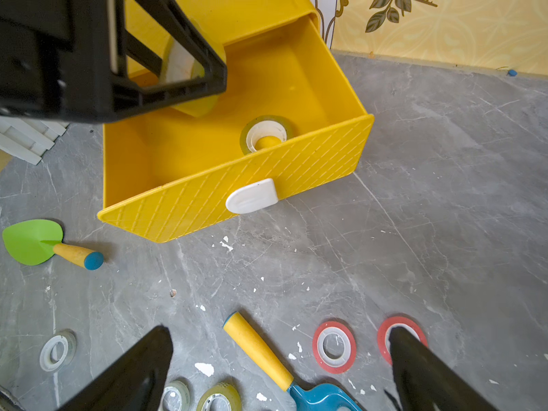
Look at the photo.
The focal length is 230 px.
Q: If you stretched a string from the spot at 432,83 straight to the open yellow drawer at 188,202, how long would it be? Roughly is fine.
A: 49 cm
Q: depth of the open yellow drawer at 188,202
Roughly is fine.
A: 16 cm
Q: How long would a straight line from the spot at 195,305 to the spot at 509,254 be? Roughly is fine.
A: 42 cm
Q: How far into the scene is the spot at 343,227, counting from the camera? Roughly is fine.
A: 34 cm
Q: Check if the spot at 432,83 is closer to camera than the spot at 119,161. Write 1 for yes and 0 for no.
A: 0
